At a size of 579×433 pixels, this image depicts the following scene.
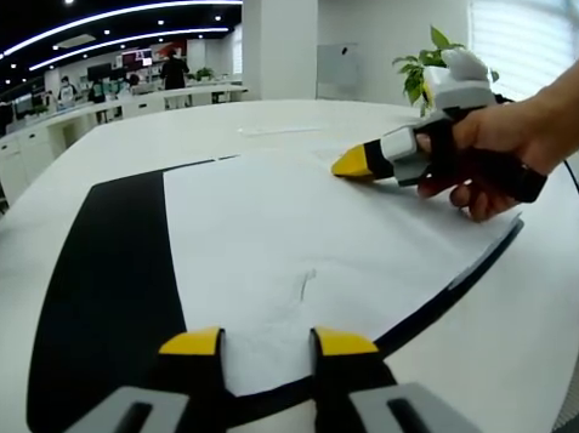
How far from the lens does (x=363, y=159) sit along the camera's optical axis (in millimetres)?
231

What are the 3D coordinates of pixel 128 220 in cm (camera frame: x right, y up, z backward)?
(-15.1, -0.4, -20.6)

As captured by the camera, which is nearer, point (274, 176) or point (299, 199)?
point (299, 199)

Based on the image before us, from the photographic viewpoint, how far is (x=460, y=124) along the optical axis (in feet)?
0.539

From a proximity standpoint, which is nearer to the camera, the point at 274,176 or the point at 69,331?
the point at 69,331

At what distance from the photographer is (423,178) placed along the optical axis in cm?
21.3

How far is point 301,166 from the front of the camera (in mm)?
304

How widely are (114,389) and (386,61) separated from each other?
3.308 metres

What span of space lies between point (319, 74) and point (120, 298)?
3.934 meters

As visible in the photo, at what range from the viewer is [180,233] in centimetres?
19.1

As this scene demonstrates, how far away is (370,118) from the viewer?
2.459 feet

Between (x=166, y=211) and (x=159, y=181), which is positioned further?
(x=159, y=181)

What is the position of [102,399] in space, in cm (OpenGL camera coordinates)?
(-8.7, -9.0, -7.3)

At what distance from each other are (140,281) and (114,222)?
0.313ft

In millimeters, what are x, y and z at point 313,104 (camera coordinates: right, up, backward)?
(101, 435, -929)

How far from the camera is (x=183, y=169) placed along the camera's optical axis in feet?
1.004

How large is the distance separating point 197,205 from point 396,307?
18.8 cm

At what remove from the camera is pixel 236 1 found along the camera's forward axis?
3.632m

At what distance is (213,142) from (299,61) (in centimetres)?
274.5

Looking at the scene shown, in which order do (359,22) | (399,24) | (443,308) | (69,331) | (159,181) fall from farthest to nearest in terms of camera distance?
(359,22) → (399,24) → (159,181) → (443,308) → (69,331)

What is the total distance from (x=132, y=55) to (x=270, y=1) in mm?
3101

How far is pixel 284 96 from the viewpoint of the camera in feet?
8.966

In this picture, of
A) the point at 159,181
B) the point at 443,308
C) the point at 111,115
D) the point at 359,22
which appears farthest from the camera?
the point at 111,115
